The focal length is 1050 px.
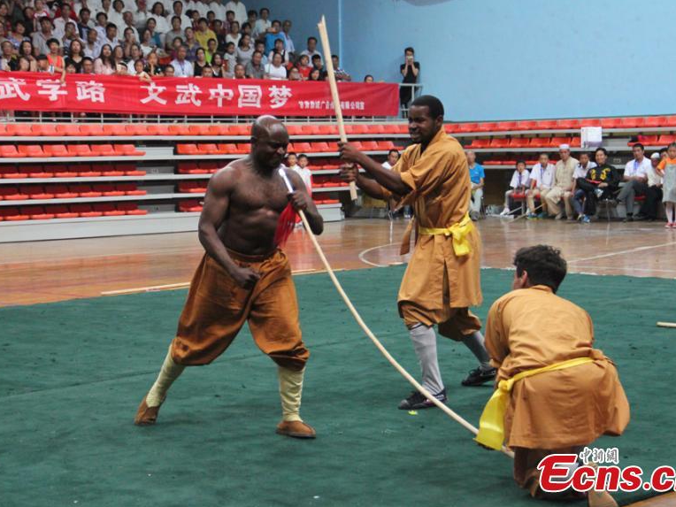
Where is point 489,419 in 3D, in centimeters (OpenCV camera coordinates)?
(59, 65, 412)

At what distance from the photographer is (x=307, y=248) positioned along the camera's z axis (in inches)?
614

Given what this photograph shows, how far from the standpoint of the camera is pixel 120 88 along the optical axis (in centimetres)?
1939

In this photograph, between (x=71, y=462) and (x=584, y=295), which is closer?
(x=71, y=462)

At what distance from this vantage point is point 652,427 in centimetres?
519

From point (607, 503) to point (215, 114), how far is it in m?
17.9

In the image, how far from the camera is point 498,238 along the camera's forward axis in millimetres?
16614

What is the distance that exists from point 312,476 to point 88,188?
15.7 metres

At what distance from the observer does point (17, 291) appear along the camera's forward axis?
35.7ft

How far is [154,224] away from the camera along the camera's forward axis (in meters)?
20.0

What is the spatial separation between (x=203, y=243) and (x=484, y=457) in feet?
5.59

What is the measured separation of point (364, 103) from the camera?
23.5m

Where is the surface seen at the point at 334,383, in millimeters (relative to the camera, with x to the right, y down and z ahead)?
(-19, 786, 6366)

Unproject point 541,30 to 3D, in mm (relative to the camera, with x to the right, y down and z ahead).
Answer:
(4417, -4830, 22888)

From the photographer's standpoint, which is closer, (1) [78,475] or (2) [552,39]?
(1) [78,475]

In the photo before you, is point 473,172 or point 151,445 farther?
point 473,172

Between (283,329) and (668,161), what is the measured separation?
14.9 m

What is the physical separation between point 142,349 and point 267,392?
1688mm

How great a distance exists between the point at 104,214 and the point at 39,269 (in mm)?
6424

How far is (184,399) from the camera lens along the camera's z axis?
599 centimetres

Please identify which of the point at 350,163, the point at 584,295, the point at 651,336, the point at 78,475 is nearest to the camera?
the point at 78,475

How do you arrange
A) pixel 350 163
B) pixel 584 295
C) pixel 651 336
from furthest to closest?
pixel 584 295 → pixel 651 336 → pixel 350 163

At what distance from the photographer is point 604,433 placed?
4.05m
